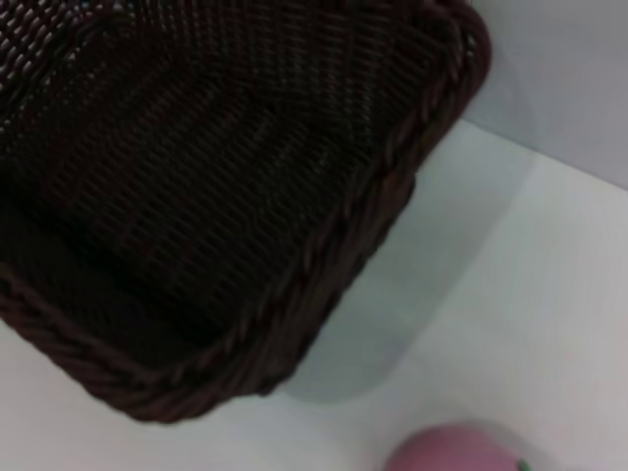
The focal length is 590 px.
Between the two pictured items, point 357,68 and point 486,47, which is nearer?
point 486,47

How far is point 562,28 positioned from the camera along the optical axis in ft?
0.804

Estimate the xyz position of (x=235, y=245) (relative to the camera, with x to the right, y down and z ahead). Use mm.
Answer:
(-45, 5, 313)

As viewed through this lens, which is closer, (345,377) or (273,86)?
(345,377)

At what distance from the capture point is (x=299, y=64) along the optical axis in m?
0.316

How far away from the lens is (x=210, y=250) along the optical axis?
31.4cm

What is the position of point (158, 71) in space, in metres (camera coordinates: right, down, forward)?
(-0.103, -0.105, 0.378)

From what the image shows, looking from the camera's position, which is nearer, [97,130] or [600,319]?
[600,319]

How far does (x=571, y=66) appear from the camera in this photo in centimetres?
25.8

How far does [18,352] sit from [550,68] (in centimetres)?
30.3

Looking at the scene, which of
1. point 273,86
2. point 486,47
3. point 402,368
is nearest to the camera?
point 486,47

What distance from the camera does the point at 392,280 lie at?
0.986 feet

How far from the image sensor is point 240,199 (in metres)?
0.324

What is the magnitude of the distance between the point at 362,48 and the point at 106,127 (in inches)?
6.80

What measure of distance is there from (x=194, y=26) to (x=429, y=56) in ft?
0.517

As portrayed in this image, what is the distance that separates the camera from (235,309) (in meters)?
0.298

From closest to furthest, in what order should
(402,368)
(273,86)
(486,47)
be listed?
(486,47) → (402,368) → (273,86)

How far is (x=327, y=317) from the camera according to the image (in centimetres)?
29.4

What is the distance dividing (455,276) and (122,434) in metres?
0.181

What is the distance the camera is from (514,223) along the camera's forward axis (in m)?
0.302

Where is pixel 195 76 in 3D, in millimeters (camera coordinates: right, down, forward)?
(-78, -101, 373)

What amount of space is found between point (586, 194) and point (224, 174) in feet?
0.627

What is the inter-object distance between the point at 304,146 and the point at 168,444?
16.9 cm
